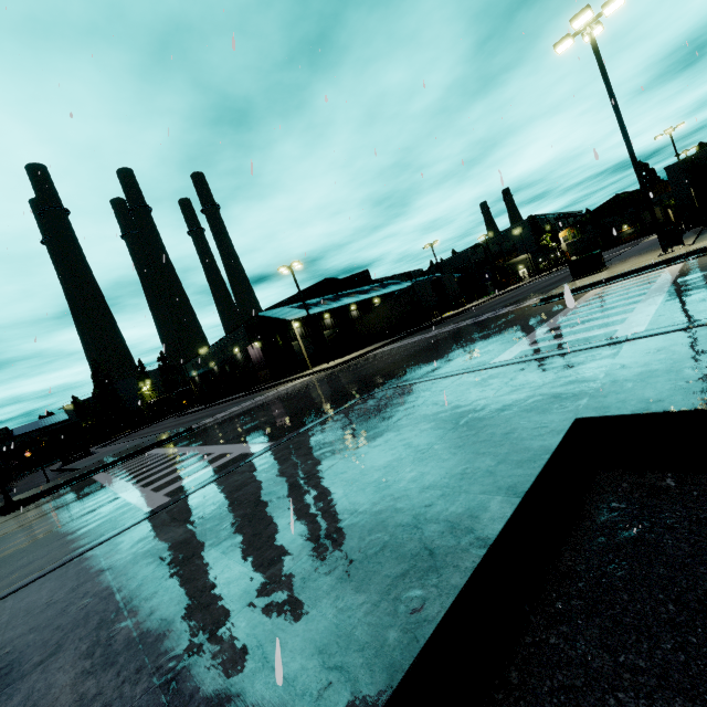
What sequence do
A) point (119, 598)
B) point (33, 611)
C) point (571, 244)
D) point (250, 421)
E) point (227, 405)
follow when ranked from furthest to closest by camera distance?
point (571, 244) > point (227, 405) > point (250, 421) > point (33, 611) > point (119, 598)

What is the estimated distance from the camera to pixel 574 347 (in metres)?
5.43

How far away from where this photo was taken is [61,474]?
1161 inches

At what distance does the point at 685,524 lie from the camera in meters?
2.21

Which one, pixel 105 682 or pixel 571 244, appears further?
pixel 571 244

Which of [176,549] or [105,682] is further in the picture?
[176,549]

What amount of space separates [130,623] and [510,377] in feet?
16.5

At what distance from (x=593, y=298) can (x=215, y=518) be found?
42.7ft

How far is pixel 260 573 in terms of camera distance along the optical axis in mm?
2590

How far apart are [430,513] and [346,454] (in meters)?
2.15

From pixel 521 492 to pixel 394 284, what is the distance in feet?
166

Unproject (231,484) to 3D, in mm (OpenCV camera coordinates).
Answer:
(-1812, 1943, 5246)

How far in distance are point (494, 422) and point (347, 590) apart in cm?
236

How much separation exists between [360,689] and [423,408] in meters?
4.09

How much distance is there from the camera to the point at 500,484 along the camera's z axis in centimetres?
255

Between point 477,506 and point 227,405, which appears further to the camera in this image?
point 227,405

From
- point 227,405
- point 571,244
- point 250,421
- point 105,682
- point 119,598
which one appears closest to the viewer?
point 105,682

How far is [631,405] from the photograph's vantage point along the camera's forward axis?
9.73 feet

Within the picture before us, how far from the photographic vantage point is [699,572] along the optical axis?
1.89m

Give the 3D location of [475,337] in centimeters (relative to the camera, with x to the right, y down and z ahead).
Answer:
(473, -62, 1370)

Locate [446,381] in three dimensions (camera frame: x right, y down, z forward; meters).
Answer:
(1.74, 0.52, 6.59)

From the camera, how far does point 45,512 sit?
37.2 feet

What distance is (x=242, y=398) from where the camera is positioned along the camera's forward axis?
125 feet
